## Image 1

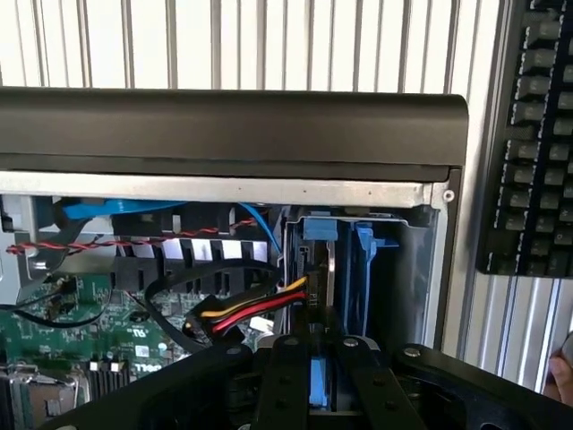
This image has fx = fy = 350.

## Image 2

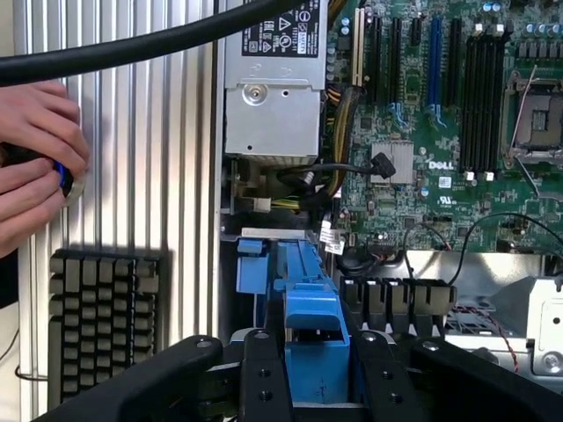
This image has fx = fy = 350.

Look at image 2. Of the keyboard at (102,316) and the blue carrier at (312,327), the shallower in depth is the blue carrier.
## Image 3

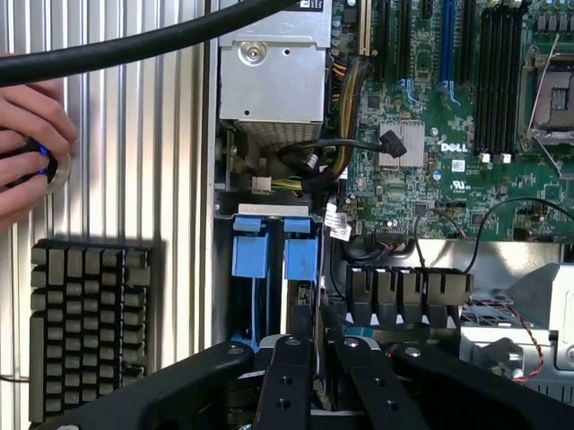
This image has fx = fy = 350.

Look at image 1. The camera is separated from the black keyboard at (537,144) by twenty-seven centimetres.
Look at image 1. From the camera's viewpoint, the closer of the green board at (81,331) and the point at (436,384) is the point at (436,384).
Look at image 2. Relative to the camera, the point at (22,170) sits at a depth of thirty-two centimetres.
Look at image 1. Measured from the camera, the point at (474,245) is thirty-two centimetres away.
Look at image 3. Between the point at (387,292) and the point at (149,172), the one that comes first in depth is the point at (387,292).
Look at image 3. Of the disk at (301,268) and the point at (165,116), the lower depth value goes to the disk at (301,268).
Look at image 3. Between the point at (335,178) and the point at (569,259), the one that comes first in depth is the point at (335,178).
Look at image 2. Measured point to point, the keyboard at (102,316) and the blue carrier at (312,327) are thirty-four centimetres apart.
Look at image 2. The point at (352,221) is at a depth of thirty-eight centimetres.
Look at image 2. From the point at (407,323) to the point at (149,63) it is thirty-nine centimetres.
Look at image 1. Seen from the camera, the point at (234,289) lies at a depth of twenty-five centimetres.
